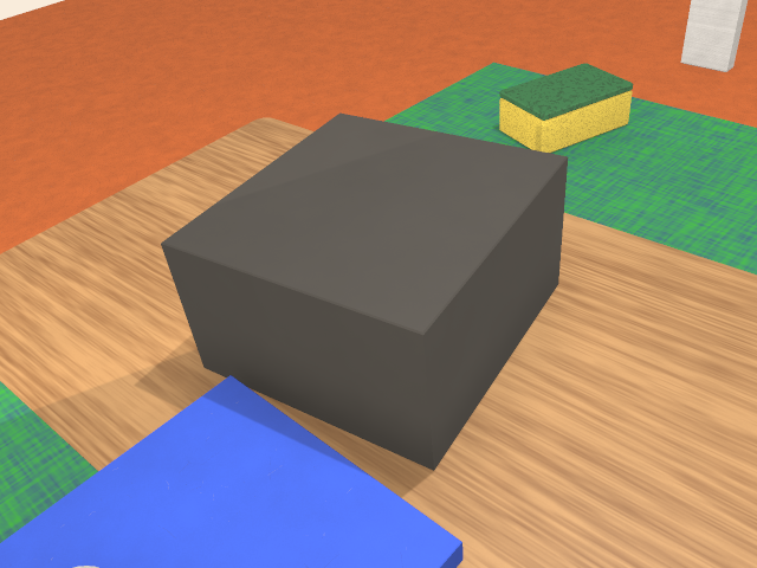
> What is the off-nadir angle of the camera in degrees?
52°
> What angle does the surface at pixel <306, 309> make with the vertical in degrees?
0°
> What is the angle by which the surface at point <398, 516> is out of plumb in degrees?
90°
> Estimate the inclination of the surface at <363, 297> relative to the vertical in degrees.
90°
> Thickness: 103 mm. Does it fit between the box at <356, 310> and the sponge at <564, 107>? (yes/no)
Yes
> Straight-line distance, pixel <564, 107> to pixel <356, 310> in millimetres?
357 mm
